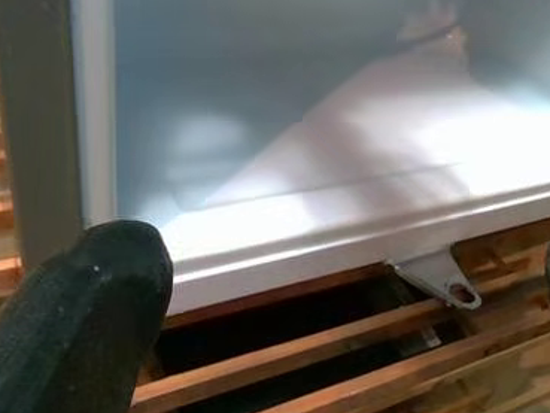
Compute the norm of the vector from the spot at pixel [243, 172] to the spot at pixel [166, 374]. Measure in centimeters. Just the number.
10.8

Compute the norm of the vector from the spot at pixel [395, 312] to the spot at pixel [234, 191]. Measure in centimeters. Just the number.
10.0

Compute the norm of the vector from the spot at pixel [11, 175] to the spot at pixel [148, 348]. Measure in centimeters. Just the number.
13.4

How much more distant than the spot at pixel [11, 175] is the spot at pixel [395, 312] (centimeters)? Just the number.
9.4

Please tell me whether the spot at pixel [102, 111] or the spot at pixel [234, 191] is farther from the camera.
spot at pixel [234, 191]

